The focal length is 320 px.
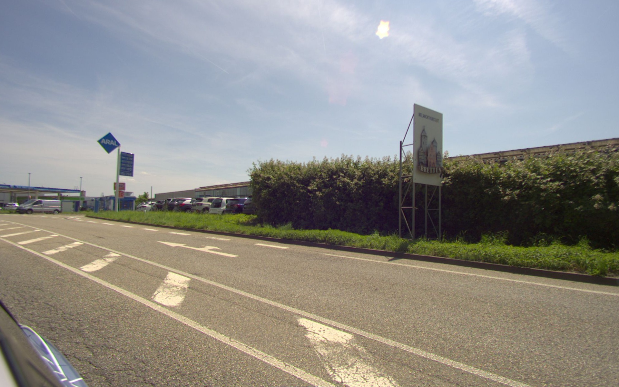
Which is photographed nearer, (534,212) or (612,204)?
(612,204)

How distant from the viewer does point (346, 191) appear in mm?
12673

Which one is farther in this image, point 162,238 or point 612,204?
point 162,238

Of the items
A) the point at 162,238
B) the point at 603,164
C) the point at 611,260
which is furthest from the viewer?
the point at 162,238

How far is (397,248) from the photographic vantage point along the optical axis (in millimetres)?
8300

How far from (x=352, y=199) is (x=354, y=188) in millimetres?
399

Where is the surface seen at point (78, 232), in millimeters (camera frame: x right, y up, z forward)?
(-11575, -1984, 16486)

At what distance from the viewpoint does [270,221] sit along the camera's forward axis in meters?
15.0

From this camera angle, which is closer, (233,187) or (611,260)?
(611,260)

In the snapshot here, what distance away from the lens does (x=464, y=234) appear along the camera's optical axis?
1069 cm

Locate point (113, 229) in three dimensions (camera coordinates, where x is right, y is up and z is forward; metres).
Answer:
(-11.01, -2.06, 18.56)

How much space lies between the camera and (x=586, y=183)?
773 cm

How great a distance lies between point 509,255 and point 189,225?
1530 cm

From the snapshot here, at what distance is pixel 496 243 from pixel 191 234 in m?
12.2

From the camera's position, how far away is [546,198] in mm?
8081

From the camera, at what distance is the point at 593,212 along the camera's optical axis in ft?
24.9

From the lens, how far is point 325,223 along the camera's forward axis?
1281 centimetres

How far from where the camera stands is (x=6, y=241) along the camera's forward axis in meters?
12.6

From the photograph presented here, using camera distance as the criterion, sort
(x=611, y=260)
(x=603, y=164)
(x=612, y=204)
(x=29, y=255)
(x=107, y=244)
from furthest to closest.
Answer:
(x=107, y=244)
(x=29, y=255)
(x=603, y=164)
(x=612, y=204)
(x=611, y=260)

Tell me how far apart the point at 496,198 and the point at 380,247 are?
3.94 meters

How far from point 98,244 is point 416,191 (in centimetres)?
1123

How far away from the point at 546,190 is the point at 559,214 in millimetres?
668

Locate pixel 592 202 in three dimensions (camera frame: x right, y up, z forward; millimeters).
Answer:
(6756, -237, 7547)
